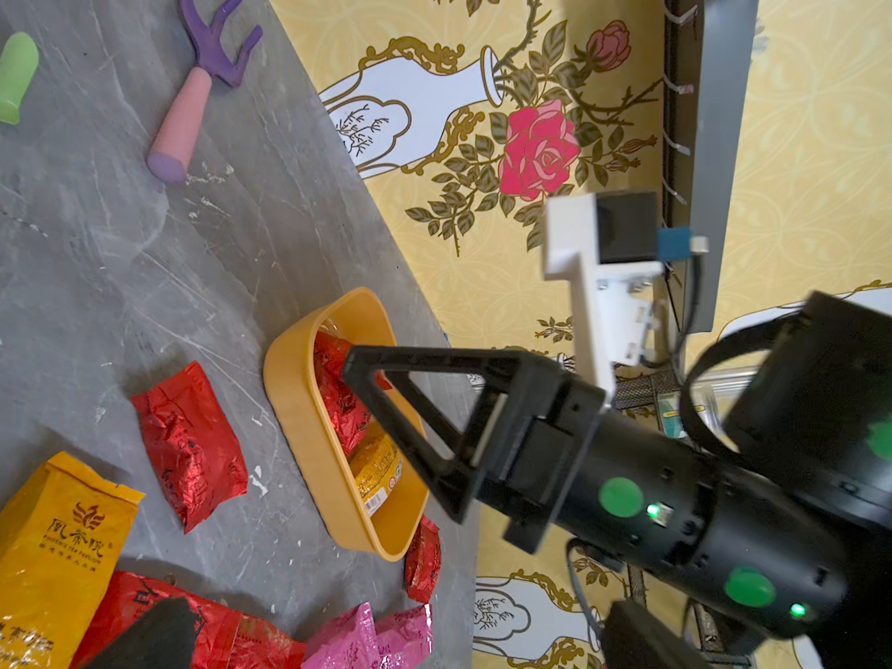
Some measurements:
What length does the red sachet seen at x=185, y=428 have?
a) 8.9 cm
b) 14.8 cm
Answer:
a
